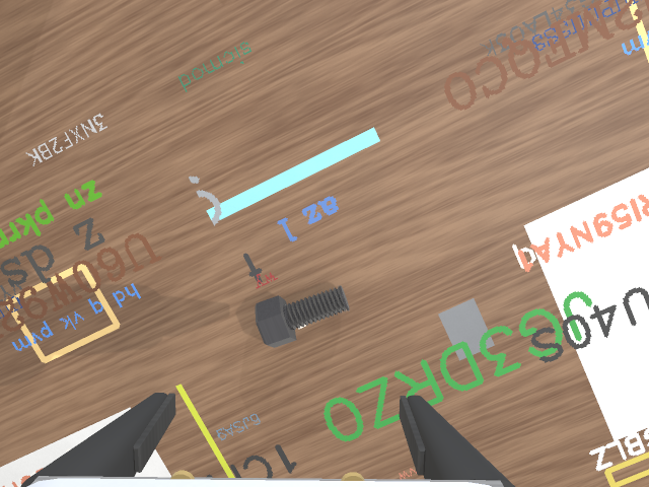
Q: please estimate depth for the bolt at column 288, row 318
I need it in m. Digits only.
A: 0.264
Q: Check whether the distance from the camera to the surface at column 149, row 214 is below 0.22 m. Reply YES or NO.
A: NO
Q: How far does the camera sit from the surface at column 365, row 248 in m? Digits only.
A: 0.274
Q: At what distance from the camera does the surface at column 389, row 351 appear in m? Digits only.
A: 0.286
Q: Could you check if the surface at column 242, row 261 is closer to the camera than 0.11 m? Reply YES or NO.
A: NO
